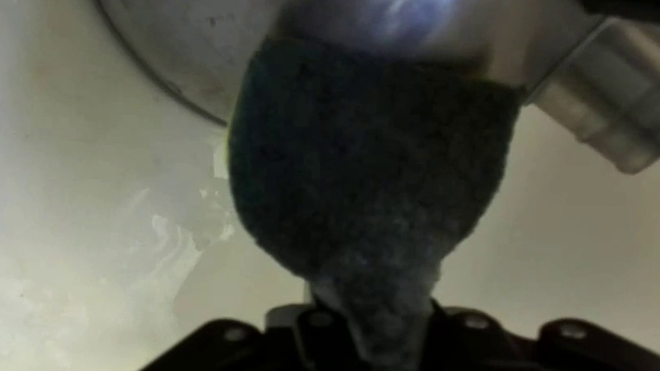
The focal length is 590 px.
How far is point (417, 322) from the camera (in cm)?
12.6
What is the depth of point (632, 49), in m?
0.14
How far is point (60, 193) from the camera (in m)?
0.24
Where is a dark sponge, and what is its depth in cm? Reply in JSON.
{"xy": [370, 138], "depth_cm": 13.0}
